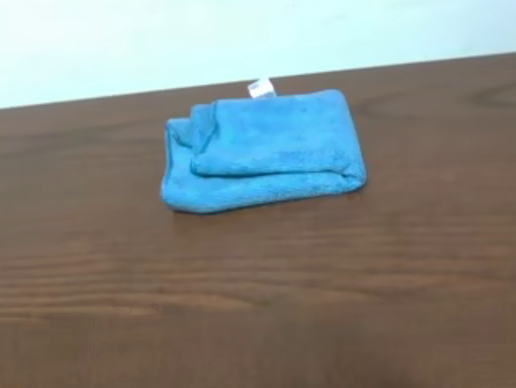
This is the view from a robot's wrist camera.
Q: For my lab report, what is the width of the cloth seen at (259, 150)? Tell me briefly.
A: In reality, the cloth seen at (259, 150) is 15.5 centimeters wide.
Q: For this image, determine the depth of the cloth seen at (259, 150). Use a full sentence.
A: From the viewpoint of this photo, the cloth seen at (259, 150) is 42.1 centimeters away.
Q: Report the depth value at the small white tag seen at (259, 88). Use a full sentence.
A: Looking through the camera, the small white tag seen at (259, 88) is about 50.0 centimeters away.
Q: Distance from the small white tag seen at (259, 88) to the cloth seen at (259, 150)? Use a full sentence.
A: Measured point to point, the cloth seen at (259, 150) and the small white tag seen at (259, 88) are 10.7 centimeters apart.
